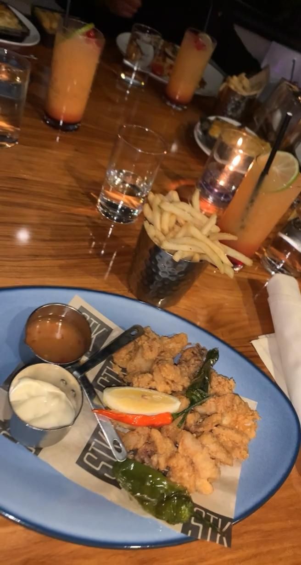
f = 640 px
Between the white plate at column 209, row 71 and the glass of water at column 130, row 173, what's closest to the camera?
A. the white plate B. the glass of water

B

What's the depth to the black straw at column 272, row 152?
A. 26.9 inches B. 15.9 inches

A

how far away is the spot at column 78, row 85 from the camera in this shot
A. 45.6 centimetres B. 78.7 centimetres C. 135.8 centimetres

B

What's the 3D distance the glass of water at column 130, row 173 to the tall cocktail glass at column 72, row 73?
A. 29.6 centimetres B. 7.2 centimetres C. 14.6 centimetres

C

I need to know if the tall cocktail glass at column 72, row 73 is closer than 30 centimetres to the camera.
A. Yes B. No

B

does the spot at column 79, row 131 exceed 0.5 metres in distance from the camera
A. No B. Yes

B

